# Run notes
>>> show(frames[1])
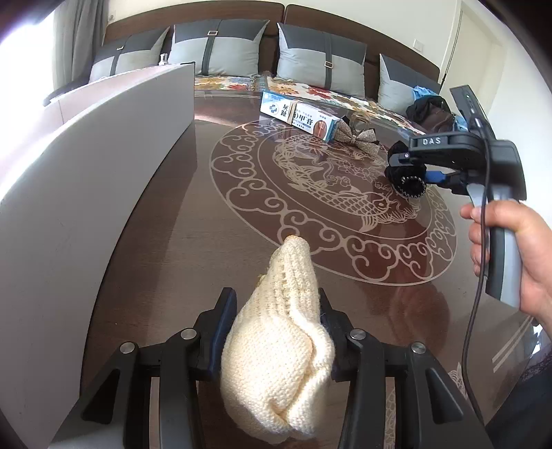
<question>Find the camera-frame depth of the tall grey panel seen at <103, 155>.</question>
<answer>about 0.101 m</answer>
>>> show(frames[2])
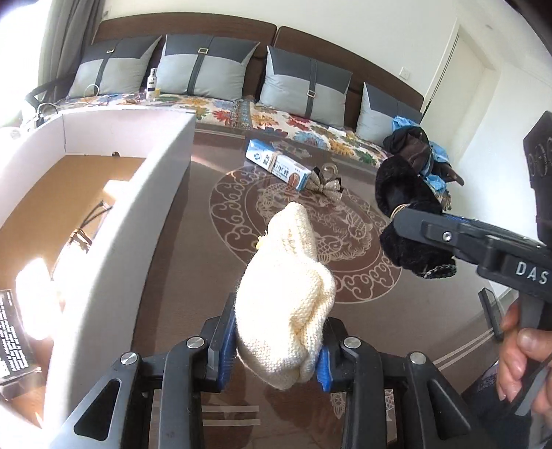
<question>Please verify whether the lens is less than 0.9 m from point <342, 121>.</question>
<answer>no</answer>
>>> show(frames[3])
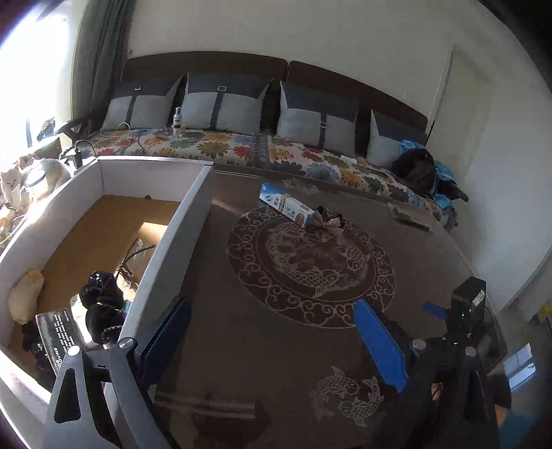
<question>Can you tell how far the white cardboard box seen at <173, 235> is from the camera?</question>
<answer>about 0.234 m</answer>
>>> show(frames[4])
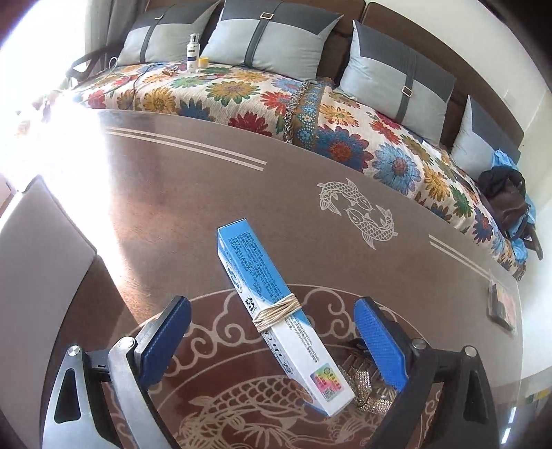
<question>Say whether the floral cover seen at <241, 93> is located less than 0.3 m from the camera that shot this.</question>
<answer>no</answer>
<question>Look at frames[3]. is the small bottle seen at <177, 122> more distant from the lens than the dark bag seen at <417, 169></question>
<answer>no</answer>
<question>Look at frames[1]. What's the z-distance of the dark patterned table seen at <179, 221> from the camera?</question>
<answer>about 0.162 m</answer>
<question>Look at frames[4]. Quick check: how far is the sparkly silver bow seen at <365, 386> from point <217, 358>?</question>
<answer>about 0.121 m</answer>
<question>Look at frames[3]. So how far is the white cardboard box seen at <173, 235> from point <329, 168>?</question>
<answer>about 0.941 m</answer>
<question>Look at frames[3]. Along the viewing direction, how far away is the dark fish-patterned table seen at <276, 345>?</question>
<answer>about 0.261 m</answer>
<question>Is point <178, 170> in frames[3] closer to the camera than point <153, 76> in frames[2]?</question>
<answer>yes</answer>
